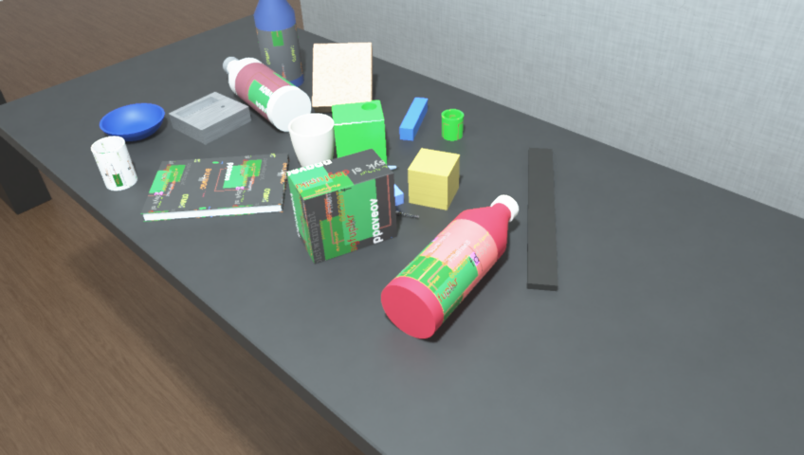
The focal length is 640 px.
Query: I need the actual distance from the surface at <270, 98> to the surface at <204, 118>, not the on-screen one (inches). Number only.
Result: 4.3
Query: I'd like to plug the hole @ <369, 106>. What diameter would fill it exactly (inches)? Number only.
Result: 0.8
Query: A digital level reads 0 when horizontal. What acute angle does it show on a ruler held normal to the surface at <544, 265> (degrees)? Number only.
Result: 90
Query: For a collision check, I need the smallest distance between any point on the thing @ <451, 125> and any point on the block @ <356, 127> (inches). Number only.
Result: 3.5
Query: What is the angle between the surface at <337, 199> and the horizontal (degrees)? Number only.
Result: 90
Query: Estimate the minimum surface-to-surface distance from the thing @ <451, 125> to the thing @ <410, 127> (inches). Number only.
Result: 1.5
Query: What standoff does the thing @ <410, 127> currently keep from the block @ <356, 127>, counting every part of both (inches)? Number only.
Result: 1.1
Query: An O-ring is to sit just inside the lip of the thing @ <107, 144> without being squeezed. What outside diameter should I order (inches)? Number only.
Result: 1.5
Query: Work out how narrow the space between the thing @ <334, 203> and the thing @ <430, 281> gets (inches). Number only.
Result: 2.7
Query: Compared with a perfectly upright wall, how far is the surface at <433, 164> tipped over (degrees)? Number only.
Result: 90
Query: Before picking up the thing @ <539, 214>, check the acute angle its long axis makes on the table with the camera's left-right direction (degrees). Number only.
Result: 81
